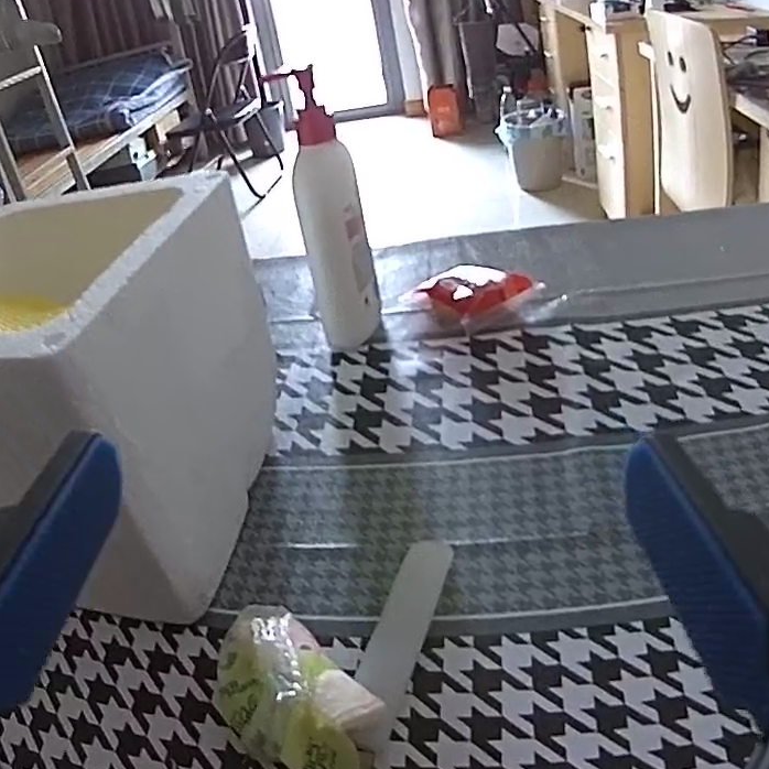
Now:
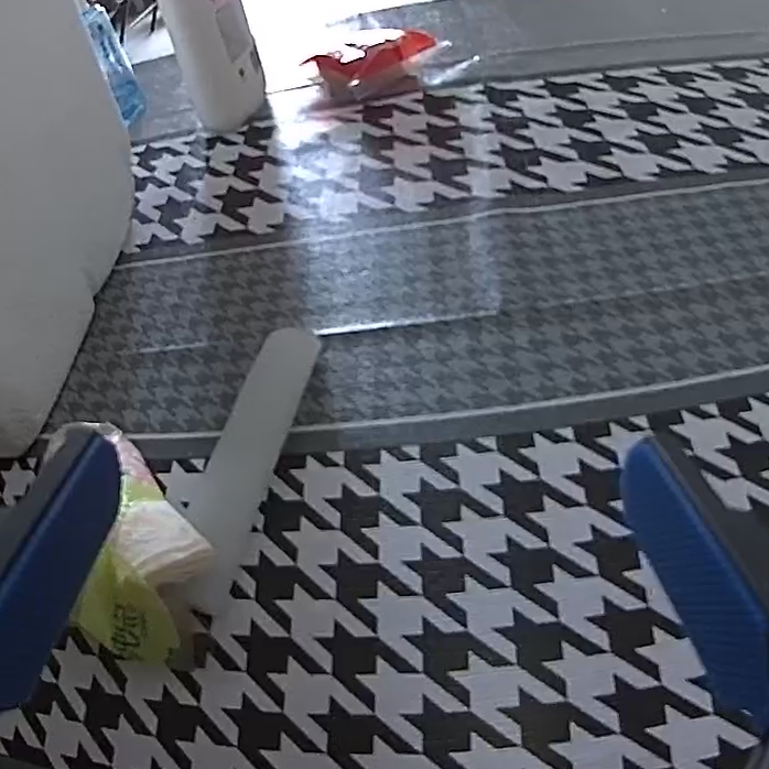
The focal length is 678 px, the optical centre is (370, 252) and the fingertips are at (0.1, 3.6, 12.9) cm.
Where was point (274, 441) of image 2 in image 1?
[421, 627]
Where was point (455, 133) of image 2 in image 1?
[550, 373]
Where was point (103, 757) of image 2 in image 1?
out of view
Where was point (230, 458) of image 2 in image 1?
[387, 639]
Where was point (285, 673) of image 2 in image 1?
out of view
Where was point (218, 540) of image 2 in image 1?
[387, 699]
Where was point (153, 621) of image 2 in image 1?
[342, 757]
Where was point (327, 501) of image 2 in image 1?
[462, 672]
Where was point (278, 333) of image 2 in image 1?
[418, 544]
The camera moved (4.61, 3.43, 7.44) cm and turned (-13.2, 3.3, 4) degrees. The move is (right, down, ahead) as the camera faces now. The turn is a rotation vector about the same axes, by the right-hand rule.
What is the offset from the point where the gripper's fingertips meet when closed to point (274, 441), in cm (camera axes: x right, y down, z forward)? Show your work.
In image 1: (421, 627)
Lens distortion: too large to triangulate
Depth by eye: about 21.2 cm
Right of the camera: about -3.1 cm
Down from the camera: about 6.1 cm
From the fingertips = (right, down, depth) - fingertips = (-3.1, 6.1, 21.2) - (0.1, 3.6, 12.9) = (-3.2, 2.5, 8.3) cm
Is that point where the fingertips would close? no
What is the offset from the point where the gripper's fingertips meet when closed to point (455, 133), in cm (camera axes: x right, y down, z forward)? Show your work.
In image 1: (550, 373)
Lens distortion: too large to triangulate
Depth by eye: about 35.0 cm
Right of the camera = (x - centre x) * depth / focal length = (455 - 370) * 35.0 / 678 = 4.4 cm
Down from the camera = (y - centre y) * depth / focal length = (133 - 252) * 35.0 / 678 = -6.1 cm
From the fingertips = (right, down, depth) - fingertips = (4.4, -6.1, 35.0) - (0.1, 3.6, 12.9) = (4.3, -9.7, 22.1) cm
Is that point where the fingertips would close? no
